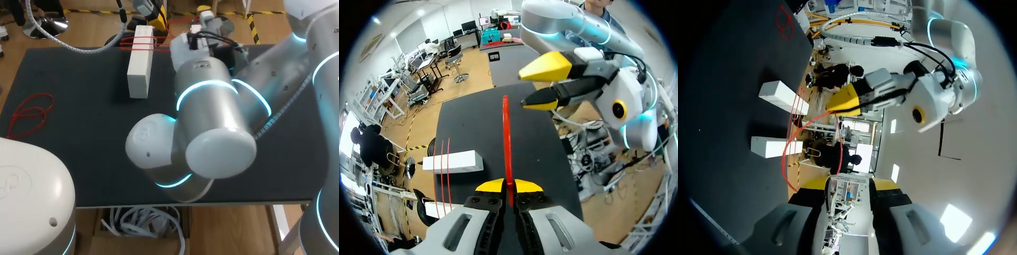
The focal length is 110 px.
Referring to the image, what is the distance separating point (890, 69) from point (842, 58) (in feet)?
5.032

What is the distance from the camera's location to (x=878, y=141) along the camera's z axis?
6.276 m

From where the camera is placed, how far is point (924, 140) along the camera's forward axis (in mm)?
2132

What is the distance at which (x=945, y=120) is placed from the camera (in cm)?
143.6

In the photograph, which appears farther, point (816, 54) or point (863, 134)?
point (863, 134)

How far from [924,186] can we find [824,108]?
11.046ft

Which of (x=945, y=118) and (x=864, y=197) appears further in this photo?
(x=864, y=197)

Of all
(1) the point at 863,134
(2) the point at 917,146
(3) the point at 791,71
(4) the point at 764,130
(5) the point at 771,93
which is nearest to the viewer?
(5) the point at 771,93

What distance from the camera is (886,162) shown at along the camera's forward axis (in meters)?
4.883

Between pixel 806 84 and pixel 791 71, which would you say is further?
pixel 806 84

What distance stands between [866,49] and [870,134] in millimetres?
4615

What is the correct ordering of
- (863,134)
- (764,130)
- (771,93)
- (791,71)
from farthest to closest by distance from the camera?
(863,134)
(791,71)
(764,130)
(771,93)

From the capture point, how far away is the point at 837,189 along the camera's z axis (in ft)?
14.418

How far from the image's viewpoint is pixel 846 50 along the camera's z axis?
2.475 metres

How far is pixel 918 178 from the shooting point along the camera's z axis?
2.038 m

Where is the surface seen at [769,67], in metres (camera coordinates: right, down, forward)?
(-0.354, -0.270, 0.331)

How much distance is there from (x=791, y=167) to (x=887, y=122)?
5.387m

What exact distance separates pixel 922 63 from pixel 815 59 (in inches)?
109.18

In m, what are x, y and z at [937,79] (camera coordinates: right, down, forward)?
(0.124, -0.072, 0.110)

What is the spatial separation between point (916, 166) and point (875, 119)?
418.9cm

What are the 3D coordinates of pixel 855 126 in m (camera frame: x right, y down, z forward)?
(0.301, -0.220, 6.293)

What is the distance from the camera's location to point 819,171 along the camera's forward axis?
3566 mm

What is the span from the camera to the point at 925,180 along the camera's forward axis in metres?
1.720
